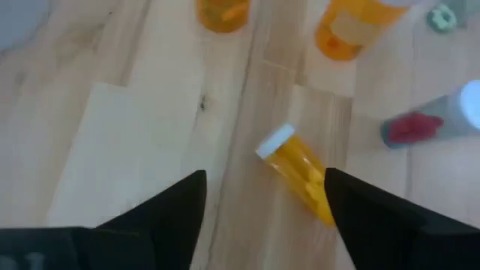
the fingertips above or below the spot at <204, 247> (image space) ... above
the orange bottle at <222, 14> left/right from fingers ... 0.02 m to the left
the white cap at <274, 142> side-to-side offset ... 0.01 m to the right
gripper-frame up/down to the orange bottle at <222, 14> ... 0.08 m up
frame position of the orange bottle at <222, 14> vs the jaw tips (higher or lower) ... higher
